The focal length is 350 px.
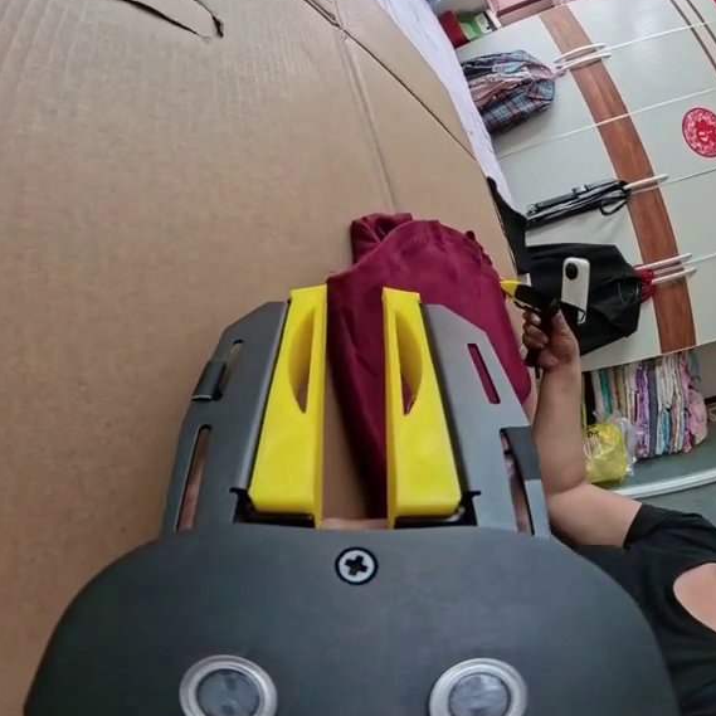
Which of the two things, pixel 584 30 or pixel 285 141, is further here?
pixel 584 30

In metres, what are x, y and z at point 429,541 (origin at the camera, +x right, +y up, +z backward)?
(0.023, -0.061, -0.108)

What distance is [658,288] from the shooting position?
291.0 centimetres

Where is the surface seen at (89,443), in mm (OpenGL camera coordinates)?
(-179, -66, -199)

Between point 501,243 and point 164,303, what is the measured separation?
55.18 inches

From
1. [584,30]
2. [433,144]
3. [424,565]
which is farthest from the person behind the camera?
[584,30]

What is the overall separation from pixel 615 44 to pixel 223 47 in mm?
5015

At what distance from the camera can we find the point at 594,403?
12.210 feet

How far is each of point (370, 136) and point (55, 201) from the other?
585mm

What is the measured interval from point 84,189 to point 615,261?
13.410 feet

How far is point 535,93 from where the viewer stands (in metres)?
2.922

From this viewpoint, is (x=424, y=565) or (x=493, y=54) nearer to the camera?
(x=424, y=565)

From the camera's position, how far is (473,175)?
50.85 inches

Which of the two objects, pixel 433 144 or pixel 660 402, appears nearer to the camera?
pixel 433 144

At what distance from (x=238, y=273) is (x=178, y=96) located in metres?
0.201

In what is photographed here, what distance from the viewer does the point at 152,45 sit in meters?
0.234

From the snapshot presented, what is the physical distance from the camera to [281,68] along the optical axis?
1.323ft

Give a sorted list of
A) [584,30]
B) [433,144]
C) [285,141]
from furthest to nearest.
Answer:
[584,30], [433,144], [285,141]

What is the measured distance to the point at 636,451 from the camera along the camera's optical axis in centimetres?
346.6

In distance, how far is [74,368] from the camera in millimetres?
195

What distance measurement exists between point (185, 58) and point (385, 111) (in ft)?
1.806

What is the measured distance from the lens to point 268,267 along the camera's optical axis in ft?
1.178

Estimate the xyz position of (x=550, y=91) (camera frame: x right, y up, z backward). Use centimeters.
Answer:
(225.5, 290.0, -290.4)
